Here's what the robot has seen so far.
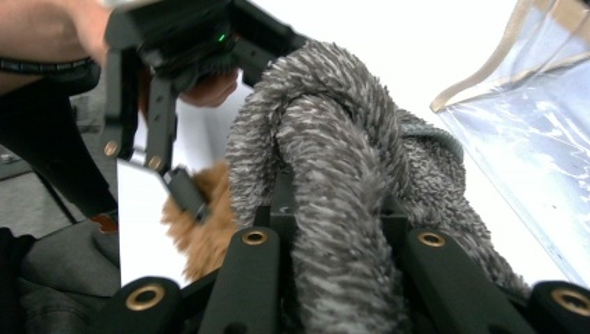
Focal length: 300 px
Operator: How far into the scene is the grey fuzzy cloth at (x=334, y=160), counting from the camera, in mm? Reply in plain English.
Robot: The depth of the grey fuzzy cloth at (x=334, y=160) is 79 millimeters.
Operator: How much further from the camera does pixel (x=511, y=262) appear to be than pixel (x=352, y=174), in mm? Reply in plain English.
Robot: From the camera, pixel (x=511, y=262) is more distant than pixel (x=352, y=174) by 136 millimeters.
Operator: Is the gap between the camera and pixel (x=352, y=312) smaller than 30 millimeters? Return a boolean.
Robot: False
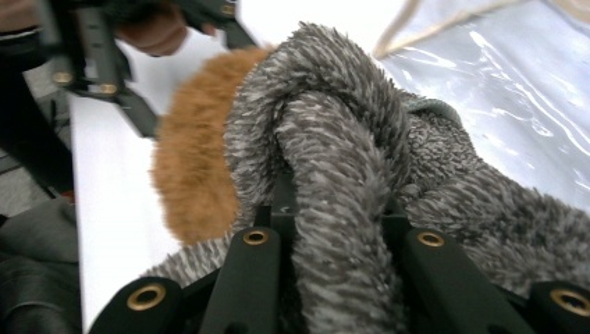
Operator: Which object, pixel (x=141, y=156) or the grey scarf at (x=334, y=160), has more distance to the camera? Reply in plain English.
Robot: Checking pixel (x=141, y=156) against the grey scarf at (x=334, y=160), the farther from the camera turns out to be pixel (x=141, y=156).
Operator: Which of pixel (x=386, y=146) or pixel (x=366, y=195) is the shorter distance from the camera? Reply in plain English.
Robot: Measured from the camera, the closer of pixel (x=386, y=146) and pixel (x=366, y=195) is pixel (x=366, y=195).
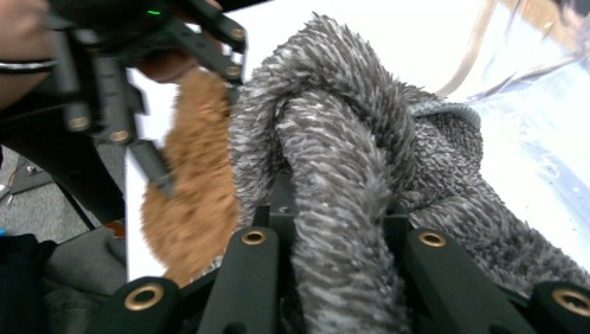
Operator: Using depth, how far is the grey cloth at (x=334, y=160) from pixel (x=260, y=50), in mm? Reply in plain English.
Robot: Measured point to point, the grey cloth at (x=334, y=160) and pixel (x=260, y=50) are 362 millimeters apart.
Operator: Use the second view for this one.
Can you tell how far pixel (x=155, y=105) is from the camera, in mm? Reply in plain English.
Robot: The range from the camera to pixel (x=155, y=105) is 304 millimeters.
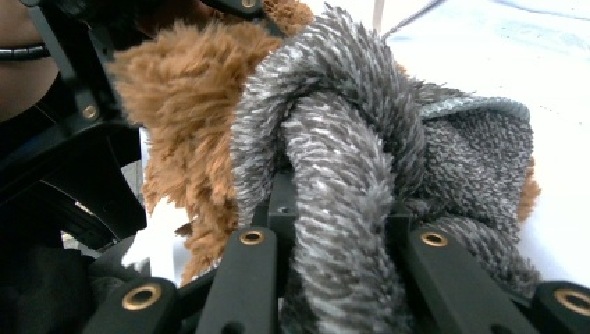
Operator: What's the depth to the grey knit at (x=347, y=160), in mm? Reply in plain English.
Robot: The distance between the lens and the grey knit at (x=347, y=160) is 76 millimeters.
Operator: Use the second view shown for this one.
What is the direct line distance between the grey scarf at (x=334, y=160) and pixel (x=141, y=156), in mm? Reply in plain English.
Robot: Measured in 3D, the distance from the grey scarf at (x=334, y=160) to pixel (x=141, y=156) is 246 millimeters.
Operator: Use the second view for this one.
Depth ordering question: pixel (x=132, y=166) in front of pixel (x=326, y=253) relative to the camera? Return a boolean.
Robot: False
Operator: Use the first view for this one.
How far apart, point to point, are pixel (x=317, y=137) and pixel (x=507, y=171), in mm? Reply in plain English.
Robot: distance from pixel (x=317, y=137) to pixel (x=507, y=171) is roughly 241 millimeters
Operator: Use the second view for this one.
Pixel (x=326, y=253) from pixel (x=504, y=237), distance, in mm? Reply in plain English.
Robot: The actual distance between pixel (x=326, y=253) and pixel (x=504, y=237) is close to 61 millimeters.
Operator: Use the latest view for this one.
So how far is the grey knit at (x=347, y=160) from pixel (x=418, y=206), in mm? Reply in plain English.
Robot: The vector from the grey knit at (x=347, y=160) to pixel (x=418, y=206) has a length of 36 millimeters.
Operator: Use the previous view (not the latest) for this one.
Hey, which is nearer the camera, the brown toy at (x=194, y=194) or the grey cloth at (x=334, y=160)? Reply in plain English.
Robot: Between the brown toy at (x=194, y=194) and the grey cloth at (x=334, y=160), the one that comes first in depth is the grey cloth.
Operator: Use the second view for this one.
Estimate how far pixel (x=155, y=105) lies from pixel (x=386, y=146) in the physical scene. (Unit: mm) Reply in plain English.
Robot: Taking depth into account, pixel (x=386, y=146) and pixel (x=155, y=105) are 273 millimeters apart.
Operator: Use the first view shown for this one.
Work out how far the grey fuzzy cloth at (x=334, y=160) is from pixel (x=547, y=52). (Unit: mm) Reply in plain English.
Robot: As the crow flies, the grey fuzzy cloth at (x=334, y=160) to pixel (x=547, y=52) is 377 millimeters.
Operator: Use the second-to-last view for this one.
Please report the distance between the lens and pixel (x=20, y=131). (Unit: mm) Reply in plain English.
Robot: The z-distance from the camera to pixel (x=20, y=131) is 343 millimeters.
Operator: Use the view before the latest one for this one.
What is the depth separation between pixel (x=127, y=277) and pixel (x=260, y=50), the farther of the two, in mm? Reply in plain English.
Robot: Seen from the camera, pixel (x=260, y=50) lies further off than pixel (x=127, y=277) by about 64 millimeters.
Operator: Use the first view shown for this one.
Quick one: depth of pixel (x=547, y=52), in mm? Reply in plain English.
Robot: Pixel (x=547, y=52) lies at roughly 322 millimeters from the camera.
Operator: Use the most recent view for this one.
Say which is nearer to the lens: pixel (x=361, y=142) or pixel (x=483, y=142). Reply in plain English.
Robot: In the comparison between pixel (x=361, y=142) and pixel (x=483, y=142), the closer to the camera is pixel (x=361, y=142).
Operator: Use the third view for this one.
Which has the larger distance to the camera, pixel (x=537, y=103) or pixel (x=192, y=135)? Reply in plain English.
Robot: Of pixel (x=537, y=103) and pixel (x=192, y=135), the camera is farther from pixel (x=537, y=103).
